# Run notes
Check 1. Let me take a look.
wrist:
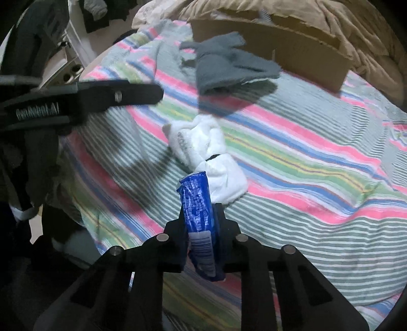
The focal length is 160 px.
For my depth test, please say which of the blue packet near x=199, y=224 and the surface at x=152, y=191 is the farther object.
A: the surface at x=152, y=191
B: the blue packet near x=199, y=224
A

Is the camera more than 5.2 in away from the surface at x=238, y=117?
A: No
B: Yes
B

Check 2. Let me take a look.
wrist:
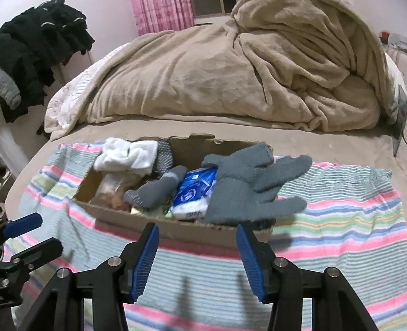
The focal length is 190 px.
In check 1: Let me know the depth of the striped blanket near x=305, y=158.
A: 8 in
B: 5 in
B

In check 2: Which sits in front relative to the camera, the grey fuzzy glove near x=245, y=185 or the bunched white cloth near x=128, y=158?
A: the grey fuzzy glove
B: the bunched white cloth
A

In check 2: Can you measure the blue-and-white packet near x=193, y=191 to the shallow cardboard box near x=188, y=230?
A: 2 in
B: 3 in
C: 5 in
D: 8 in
A

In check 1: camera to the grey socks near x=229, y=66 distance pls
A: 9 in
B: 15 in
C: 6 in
C

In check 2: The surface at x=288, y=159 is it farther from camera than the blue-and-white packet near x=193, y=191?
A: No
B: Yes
A

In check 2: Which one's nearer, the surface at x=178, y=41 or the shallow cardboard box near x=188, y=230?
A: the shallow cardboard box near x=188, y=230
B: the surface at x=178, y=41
A

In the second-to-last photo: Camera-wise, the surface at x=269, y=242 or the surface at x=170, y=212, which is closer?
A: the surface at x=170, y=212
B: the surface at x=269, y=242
B

